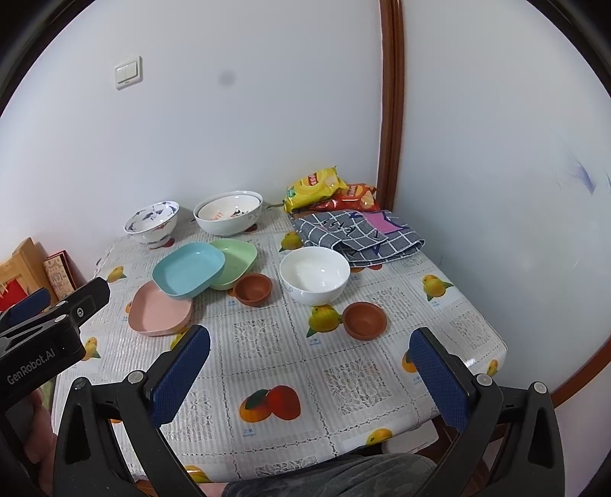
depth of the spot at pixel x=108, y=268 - 48.5 cm
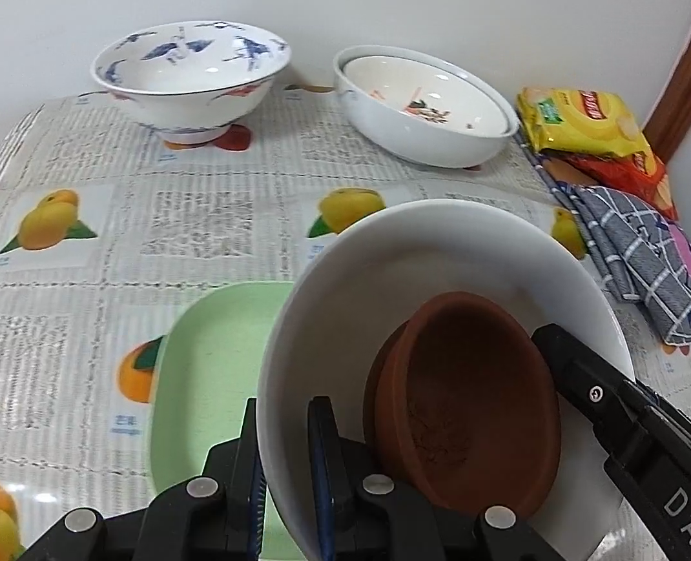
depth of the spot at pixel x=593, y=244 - 36.8 cm
